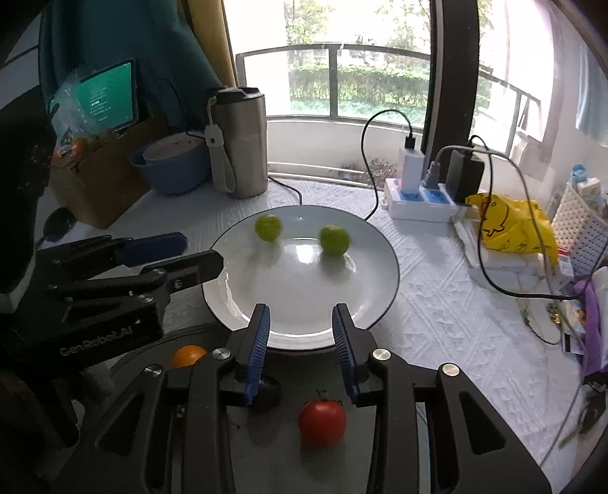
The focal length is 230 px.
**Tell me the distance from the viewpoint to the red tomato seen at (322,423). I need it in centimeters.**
10.7

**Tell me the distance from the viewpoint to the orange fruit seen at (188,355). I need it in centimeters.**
13.8

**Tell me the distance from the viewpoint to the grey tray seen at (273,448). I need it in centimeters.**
11.3

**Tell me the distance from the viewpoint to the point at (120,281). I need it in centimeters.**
8.3

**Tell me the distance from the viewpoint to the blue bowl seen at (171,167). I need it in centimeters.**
30.3

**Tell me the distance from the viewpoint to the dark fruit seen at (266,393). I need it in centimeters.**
12.7

